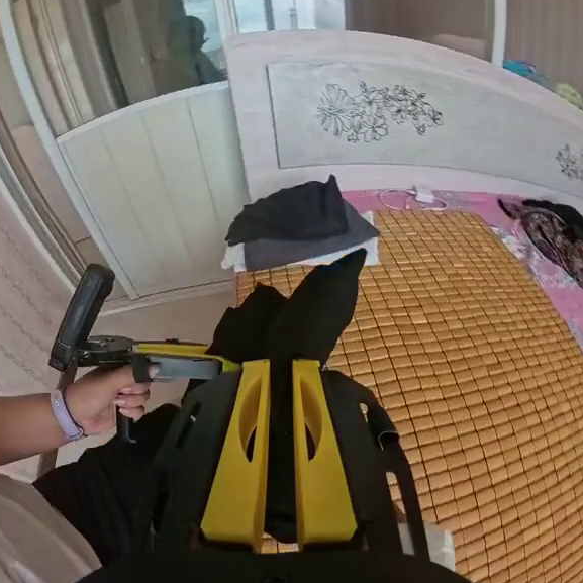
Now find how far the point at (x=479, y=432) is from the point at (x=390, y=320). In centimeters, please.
Around 27.4 cm.
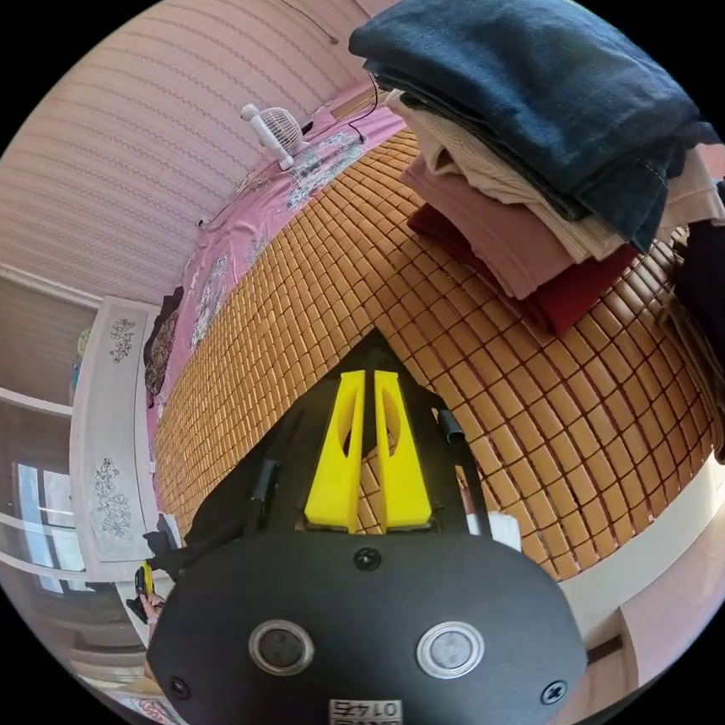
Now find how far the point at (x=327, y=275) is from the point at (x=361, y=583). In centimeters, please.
Around 43.9 cm.
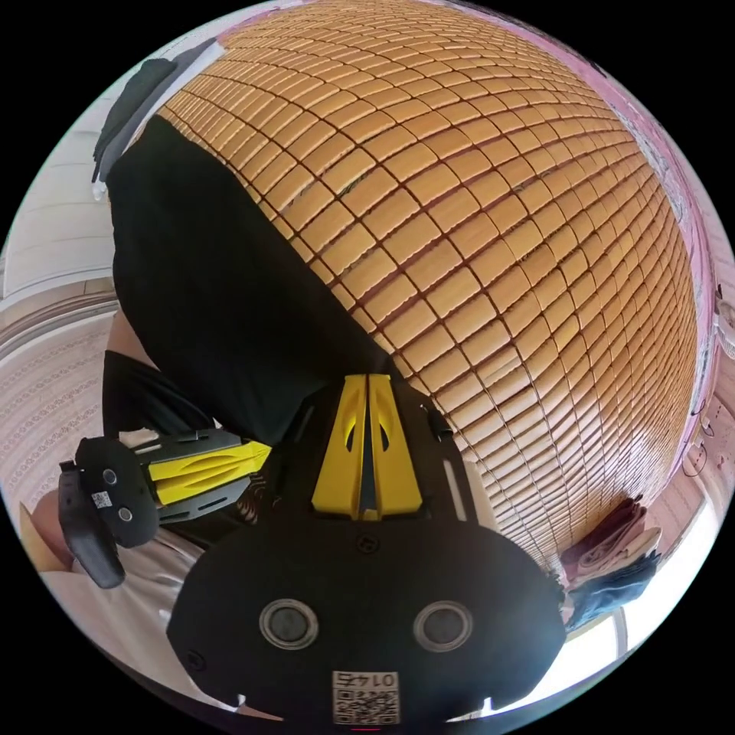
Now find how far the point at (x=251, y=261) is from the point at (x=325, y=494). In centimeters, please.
Around 14.0 cm.
